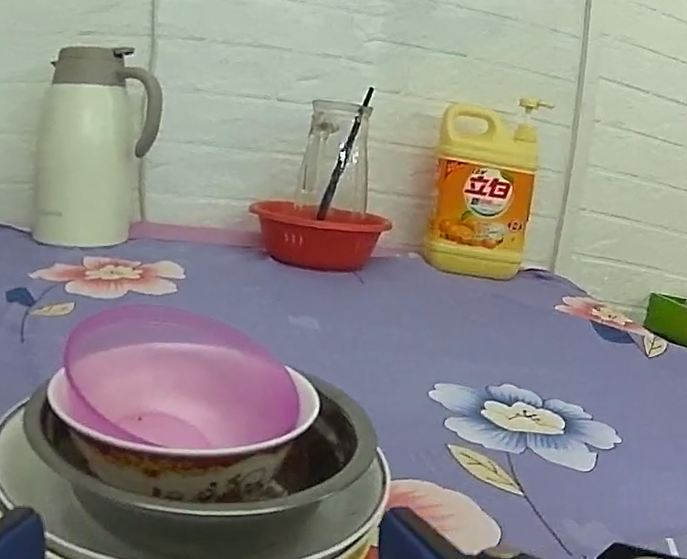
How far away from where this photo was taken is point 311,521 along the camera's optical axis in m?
0.239

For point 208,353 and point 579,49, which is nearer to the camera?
point 208,353

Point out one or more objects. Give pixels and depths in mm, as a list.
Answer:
- yellow detergent bottle (482,194): 935 mm
- white thermos jug (89,148): 786 mm
- tilted pink plastic bowl (181,377): 302 mm
- white plate (71,551): 200 mm
- white patterned bowl (190,468): 224 mm
- purple flowered table (309,331): 600 mm

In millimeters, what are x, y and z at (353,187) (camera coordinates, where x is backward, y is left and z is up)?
(-857, -13, 116)

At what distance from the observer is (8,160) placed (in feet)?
2.917

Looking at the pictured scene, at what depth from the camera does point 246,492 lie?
0.767 ft

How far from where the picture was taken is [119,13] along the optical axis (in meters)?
0.877

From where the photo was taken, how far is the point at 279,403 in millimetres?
288

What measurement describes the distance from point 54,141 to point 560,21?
2.586 feet

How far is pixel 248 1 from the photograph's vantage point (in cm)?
91.3

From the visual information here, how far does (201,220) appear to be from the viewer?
0.975 meters

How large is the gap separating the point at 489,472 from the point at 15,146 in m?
0.806

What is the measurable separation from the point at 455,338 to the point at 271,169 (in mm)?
452

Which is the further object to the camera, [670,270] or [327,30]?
[670,270]

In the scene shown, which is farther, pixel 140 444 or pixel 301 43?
pixel 301 43

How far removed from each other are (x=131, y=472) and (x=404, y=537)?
131mm

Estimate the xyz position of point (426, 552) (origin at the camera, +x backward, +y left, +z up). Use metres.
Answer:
(-0.115, -0.016, -0.048)

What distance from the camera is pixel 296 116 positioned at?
96.9 centimetres
